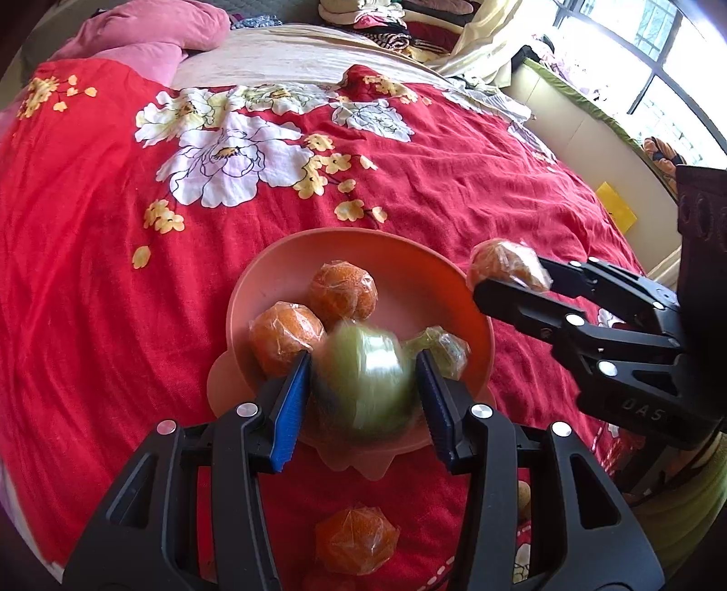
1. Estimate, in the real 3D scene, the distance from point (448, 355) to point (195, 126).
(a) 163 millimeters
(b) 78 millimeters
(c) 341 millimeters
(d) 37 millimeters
(c)
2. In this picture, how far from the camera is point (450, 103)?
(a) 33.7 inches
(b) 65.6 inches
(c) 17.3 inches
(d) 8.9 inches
(c)
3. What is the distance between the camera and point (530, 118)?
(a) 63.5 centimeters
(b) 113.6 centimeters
(b)
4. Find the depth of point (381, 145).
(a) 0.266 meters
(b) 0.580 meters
(a)
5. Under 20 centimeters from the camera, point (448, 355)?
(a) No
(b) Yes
(b)
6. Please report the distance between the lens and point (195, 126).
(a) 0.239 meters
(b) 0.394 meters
(a)
